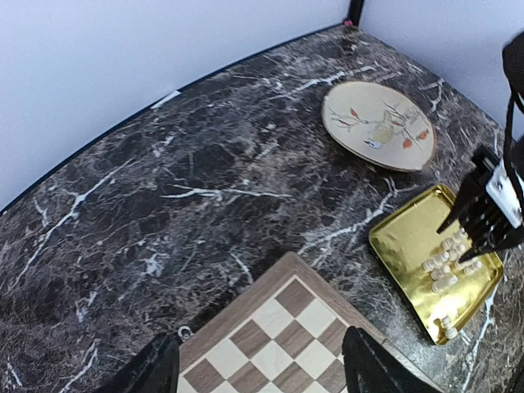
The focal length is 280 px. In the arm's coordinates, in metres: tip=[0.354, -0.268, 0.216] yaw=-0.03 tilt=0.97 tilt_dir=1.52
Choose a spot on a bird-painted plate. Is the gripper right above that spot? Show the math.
Bird-painted plate: pixel (372, 119)
Where the gripper would land: (255, 350)
Gap right in the picture ≈ 0.194 m
Gap up in the picture ≈ 0.328 m
Picture right, in the arm's axes = (cos(yaw), sin(yaw)) = (cos(-0.03), sin(-0.03)) = (1.000, -0.030)
Picture up, in the arm's axes = (-sin(yaw), cos(yaw)) = (0.030, 1.000)
Move = gap right × picture right + gap up × picture up = 0.194 × (1.000, -0.030) + 0.328 × (0.030, 1.000) = (0.204, 0.322) m
Goal = tip + move = (0.354, -0.268) + (0.204, 0.322) = (0.558, 0.054) m
Length of the move = √(0.204² + 0.322²) = 0.381 m
Lined up (within 0.02 m)? 0.381 ≥ 0.02, so no
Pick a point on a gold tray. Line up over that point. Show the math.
Gold tray: pixel (404, 241)
Where the gripper would land: (255, 350)
Gap right in the picture ≈ 0.194 m
Gap up in the picture ≈ 0.119 m
Picture right, in the arm's axes = (cos(yaw), sin(yaw)) = (cos(-0.03), sin(-0.03)) = (1.000, -0.030)
Picture up, in the arm's axes = (-sin(yaw), cos(yaw)) = (0.030, 1.000)
Move = gap right × picture right + gap up × picture up = 0.194 × (1.000, -0.030) + 0.119 × (0.030, 1.000) = (0.198, 0.113) m
Goal = tip + move = (0.354, -0.268) + (0.198, 0.113) = (0.552, -0.155) m
Length of the move = √(0.198² + 0.113²) = 0.228 m
Lined up already (within 0.02 m)? 0.228 ≥ 0.02, so no
